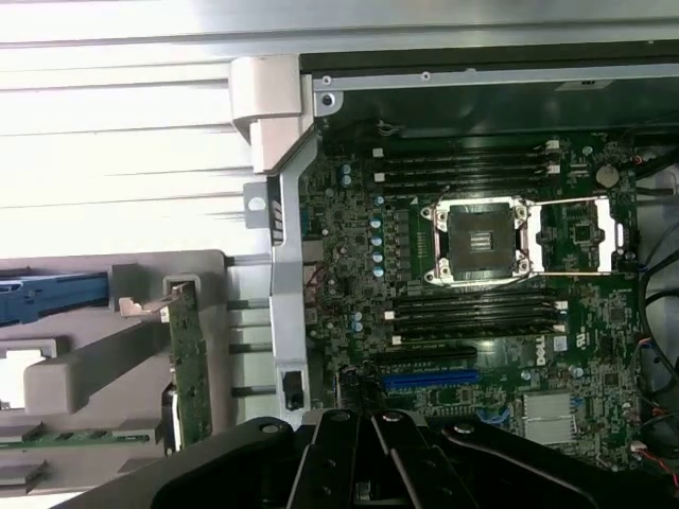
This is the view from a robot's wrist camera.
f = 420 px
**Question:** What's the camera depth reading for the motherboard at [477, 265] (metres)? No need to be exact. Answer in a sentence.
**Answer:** It's 0.36 m away.

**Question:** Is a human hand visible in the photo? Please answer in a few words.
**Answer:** No, none is visible.

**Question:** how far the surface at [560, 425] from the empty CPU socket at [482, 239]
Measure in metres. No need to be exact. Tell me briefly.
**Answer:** Just about 0.18 m.

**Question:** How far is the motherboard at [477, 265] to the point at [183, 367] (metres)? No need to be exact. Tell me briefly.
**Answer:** About 0.25 m, straight-line.

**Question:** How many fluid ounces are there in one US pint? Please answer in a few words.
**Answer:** 16 US fluid ounces

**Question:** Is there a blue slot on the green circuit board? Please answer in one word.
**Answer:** Yes

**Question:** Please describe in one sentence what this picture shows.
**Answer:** The picture shows a black gripper over an open computer chassis containing a green motherboard, with a grey tray holding circuit boards and a blue part on the left.

